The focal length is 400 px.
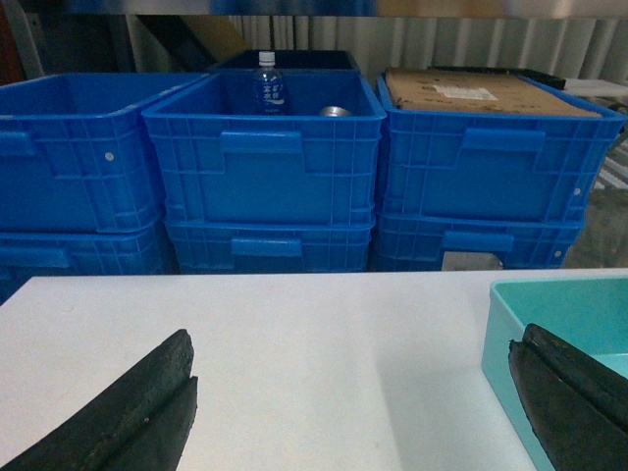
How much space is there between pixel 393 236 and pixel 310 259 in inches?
5.41

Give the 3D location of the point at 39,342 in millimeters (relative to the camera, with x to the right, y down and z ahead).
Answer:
(-321, 109, 448)

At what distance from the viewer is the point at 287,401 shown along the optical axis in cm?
38.3

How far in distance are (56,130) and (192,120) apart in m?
0.16

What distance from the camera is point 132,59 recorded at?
3.533 feet

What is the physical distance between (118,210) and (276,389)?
1.071ft

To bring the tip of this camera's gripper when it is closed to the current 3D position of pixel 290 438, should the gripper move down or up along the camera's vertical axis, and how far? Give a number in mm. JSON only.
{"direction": "down", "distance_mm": 146}

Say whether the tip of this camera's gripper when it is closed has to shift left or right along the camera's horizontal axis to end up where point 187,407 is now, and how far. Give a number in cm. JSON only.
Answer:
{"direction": "left", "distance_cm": 4.2}

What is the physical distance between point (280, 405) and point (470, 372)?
0.20 metres

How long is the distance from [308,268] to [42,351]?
1.150 feet

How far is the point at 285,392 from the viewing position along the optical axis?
391 mm

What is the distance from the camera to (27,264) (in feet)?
1.85

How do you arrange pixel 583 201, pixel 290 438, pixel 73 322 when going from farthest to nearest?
1. pixel 583 201
2. pixel 73 322
3. pixel 290 438

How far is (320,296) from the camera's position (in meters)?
0.52

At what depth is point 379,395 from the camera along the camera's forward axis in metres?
0.39

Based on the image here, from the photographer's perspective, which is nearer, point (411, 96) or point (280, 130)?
point (280, 130)

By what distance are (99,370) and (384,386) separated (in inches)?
11.69

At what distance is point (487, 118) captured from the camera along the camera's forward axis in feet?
1.73

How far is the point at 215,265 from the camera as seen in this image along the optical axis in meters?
0.62

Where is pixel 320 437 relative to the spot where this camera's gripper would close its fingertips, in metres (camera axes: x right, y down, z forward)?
(-0.011, 0.146, 0.250)

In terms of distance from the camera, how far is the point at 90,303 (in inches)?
19.95

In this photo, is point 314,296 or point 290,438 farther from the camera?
point 314,296

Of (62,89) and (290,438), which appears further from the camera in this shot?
(62,89)

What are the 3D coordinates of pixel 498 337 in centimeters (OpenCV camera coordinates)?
(16.2, 8.3, 36.6)

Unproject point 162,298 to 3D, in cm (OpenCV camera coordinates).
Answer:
(-21.0, 6.8, 51.8)

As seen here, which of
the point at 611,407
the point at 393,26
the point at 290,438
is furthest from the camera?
the point at 393,26

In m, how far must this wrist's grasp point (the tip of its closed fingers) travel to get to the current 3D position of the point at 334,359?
0.34
